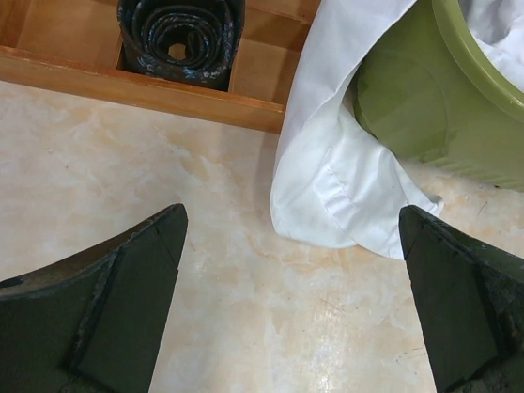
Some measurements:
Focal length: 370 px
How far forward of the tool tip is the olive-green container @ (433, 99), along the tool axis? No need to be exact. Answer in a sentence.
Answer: The olive-green container @ (433, 99) is 12 cm ahead.
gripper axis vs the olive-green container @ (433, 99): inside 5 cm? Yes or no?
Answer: No.
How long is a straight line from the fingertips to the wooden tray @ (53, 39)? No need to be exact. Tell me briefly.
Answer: 27 cm away.
